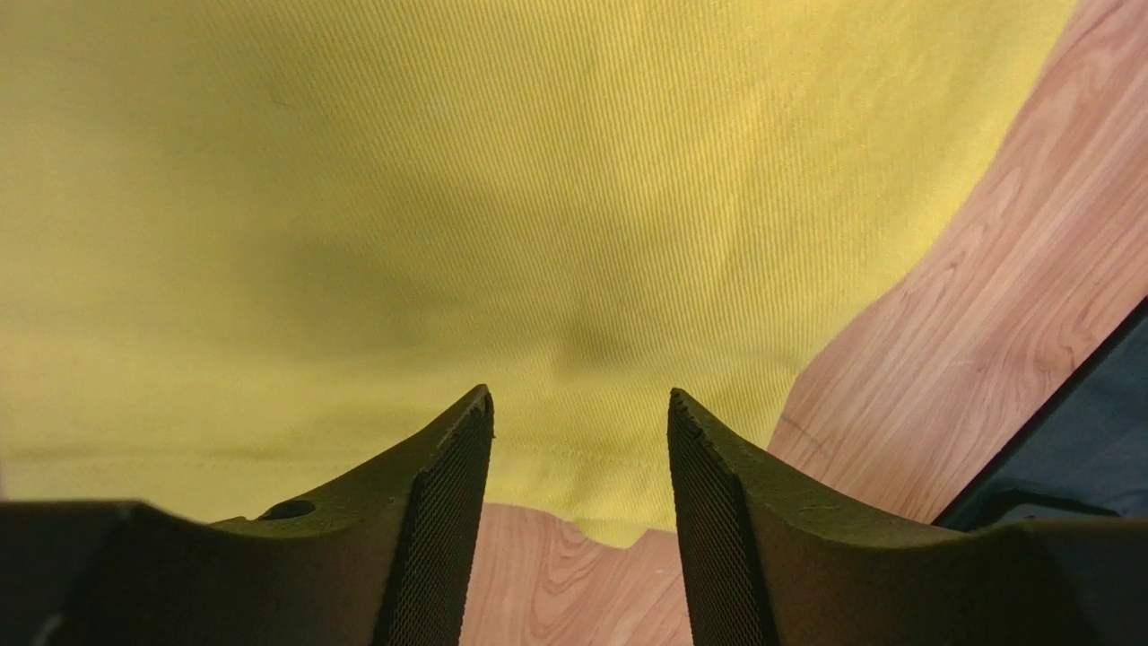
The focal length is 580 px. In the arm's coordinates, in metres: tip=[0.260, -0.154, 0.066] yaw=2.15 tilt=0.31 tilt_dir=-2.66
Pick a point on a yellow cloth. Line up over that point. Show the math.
Yellow cloth: pixel (369, 205)
Where the gripper would land: (575, 293)
Error right in the picture: about -0.063 m
Error up in the picture: about 0.033 m
Picture right, in the arm's axes = (cos(yaw), sin(yaw)) = (cos(2.15), sin(2.15)) = (-0.547, 0.837)
Picture up, in the arm's axes = (-sin(yaw), cos(yaw)) = (-0.837, -0.547)
Move = error right * picture right + error up * picture up = -0.063 * (-0.547, 0.837) + 0.033 * (-0.837, -0.547) = (0.007, -0.071) m
Goal = tip + move = (0.260, -0.154) + (0.007, -0.071) = (0.267, -0.225) m
Length of the move = sqrt(0.007^2 + (-0.071)^2) = 0.071 m
Lined up to begin with (within 0.02 m)? 0.071 >= 0.02, so no
